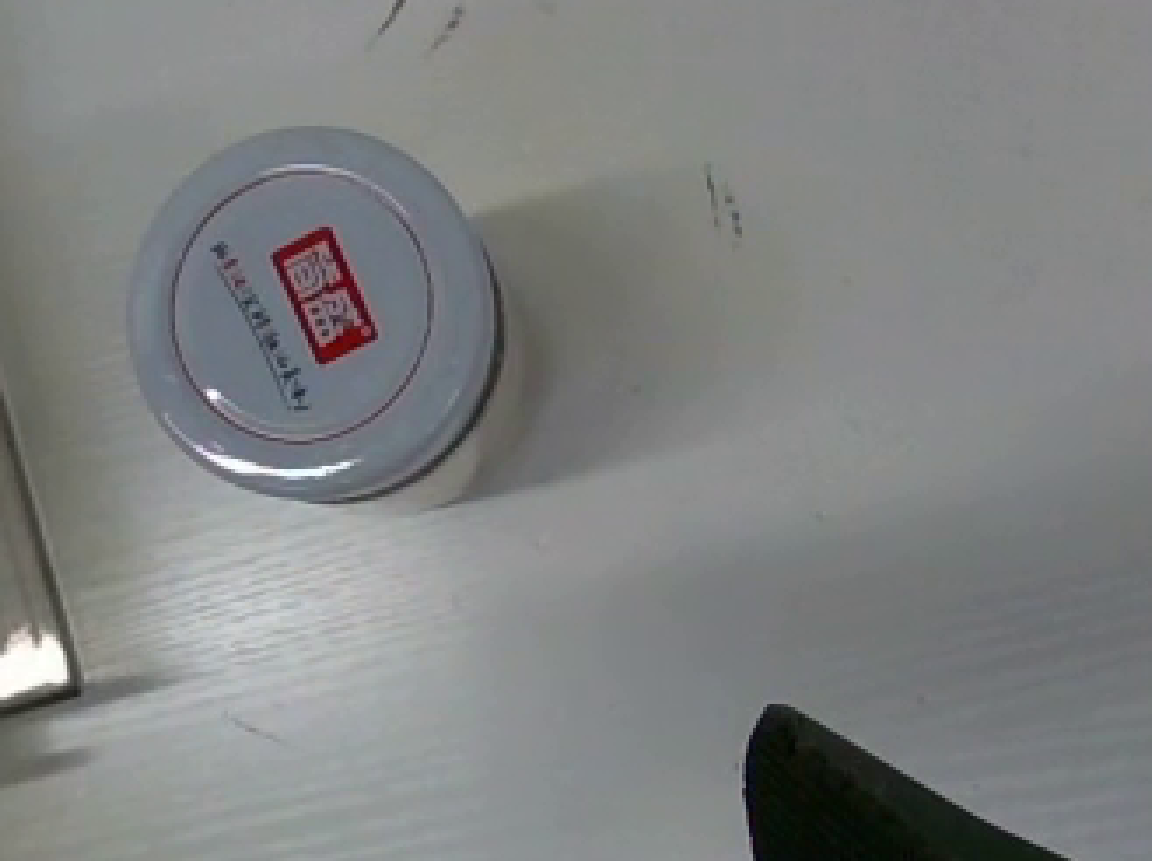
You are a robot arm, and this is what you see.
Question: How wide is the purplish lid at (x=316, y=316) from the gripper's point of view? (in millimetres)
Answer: That'd be about 61 millimetres.

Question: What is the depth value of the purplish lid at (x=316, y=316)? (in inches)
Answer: The camera is 8.8 inches from the purplish lid at (x=316, y=316).

